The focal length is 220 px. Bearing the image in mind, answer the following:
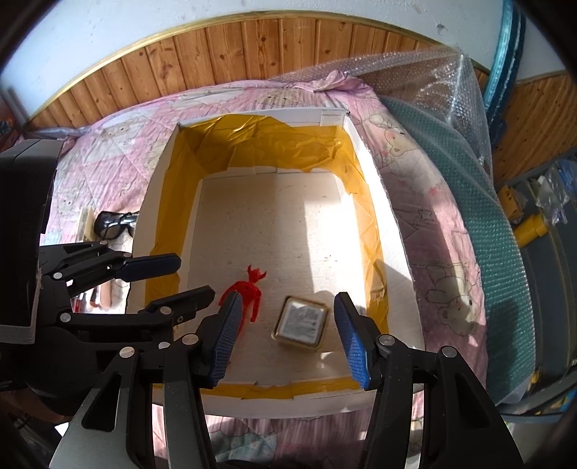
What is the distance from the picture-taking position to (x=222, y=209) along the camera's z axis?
314mm

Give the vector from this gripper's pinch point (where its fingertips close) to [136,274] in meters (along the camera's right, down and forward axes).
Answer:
(-0.114, -0.010, 0.010)

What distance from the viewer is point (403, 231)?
0.963 feet

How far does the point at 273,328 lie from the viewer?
0.240 metres

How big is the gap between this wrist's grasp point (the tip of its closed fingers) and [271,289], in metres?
0.136

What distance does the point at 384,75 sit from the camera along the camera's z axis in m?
0.441

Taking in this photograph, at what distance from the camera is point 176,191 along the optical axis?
0.250 metres

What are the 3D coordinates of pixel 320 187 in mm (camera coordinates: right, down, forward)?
(53, -78, 329)

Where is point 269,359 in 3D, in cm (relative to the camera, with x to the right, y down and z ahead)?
(-1.8, 13.4, 22.3)

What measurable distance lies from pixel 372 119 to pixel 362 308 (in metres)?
0.388

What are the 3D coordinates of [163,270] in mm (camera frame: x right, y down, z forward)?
(-100, 25, 161)

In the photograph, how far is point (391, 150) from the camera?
36.3cm

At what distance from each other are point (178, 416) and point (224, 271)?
0.235 metres

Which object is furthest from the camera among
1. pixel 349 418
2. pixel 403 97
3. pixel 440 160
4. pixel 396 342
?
pixel 403 97

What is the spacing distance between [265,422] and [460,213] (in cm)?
42.0

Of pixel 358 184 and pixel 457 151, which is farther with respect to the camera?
pixel 457 151

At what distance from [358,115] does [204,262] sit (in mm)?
436

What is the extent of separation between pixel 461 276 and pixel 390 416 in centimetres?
31.2

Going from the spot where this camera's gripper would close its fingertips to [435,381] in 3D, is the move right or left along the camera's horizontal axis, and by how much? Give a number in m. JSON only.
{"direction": "right", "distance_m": 0.056}

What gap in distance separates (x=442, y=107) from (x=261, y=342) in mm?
747

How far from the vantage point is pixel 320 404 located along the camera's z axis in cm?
11.5

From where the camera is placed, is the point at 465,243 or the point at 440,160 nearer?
the point at 465,243

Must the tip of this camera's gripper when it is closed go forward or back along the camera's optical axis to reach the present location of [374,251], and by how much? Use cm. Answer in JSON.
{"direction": "forward", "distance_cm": 7.8}

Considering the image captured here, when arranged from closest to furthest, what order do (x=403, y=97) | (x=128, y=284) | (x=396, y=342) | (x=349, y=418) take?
(x=396, y=342) < (x=349, y=418) < (x=128, y=284) < (x=403, y=97)

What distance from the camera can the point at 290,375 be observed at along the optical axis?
0.214 meters

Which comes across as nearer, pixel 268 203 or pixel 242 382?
pixel 242 382

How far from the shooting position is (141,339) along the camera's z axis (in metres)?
0.089
